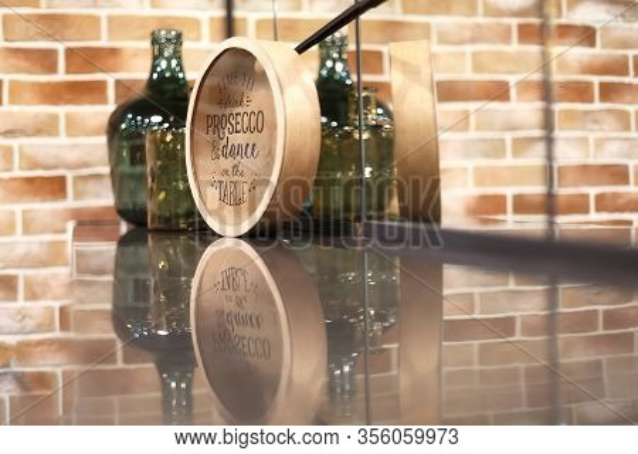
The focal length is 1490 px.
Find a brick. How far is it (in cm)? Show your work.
Location: (64, 352)
Opposite edges: (16, 353), (115, 351)
Apparent size = √((115 − 16)² + (353 − 351)²) = 99 px
Physical size ≈ 21.0 cm
Depth = focal length × physical size / apparent size = 1490 × 21.0 / 99 = 316.1 cm
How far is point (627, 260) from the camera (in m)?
4.223
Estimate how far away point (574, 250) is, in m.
4.418
